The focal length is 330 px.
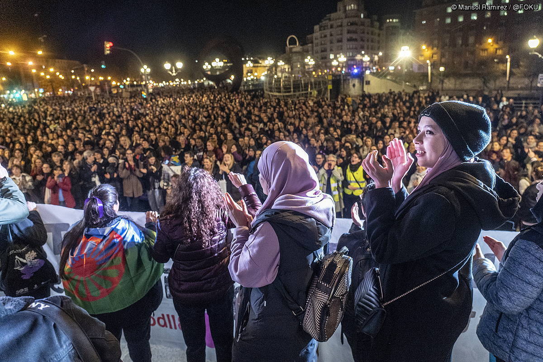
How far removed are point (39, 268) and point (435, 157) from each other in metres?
3.38

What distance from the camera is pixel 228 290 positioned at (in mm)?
2662

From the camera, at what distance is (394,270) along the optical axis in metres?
1.74

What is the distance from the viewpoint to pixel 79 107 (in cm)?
2891

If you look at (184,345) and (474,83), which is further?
(474,83)

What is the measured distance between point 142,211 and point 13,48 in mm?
72058

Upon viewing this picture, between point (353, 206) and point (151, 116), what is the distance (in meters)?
17.4

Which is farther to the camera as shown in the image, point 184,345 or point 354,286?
point 184,345

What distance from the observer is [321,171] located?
6.30 metres

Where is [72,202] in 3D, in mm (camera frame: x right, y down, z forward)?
(-3943, 425, 6469)

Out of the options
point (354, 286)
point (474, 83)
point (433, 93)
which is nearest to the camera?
point (354, 286)

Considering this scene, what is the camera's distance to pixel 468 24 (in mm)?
52094

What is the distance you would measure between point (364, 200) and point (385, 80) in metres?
37.1

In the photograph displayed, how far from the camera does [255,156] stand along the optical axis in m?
7.29

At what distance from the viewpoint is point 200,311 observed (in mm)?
2582

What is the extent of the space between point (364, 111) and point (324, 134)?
667cm

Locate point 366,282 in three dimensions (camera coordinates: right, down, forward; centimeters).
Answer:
(54, 58, 186)

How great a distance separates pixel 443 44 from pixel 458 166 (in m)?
65.9

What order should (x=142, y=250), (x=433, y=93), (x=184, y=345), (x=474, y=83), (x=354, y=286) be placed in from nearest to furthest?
(x=354, y=286) < (x=142, y=250) < (x=184, y=345) < (x=433, y=93) < (x=474, y=83)

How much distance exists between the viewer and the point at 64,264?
8.03 feet

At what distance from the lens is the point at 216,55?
96.0 feet

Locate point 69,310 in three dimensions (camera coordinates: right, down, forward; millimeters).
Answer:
(-676, 432, 1094)

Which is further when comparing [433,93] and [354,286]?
[433,93]
